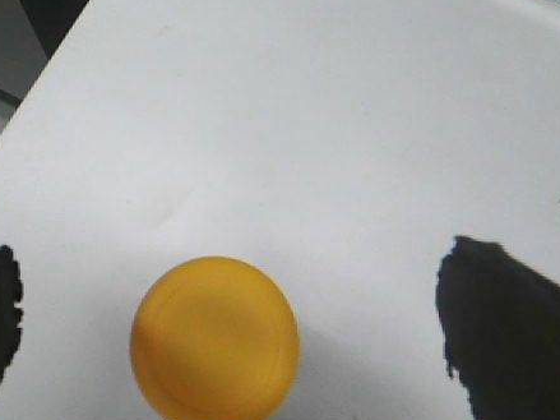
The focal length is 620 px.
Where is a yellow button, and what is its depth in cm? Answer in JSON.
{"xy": [216, 337], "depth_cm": 14.3}
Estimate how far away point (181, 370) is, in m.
0.14
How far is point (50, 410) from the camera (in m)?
0.20
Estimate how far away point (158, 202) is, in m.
0.23
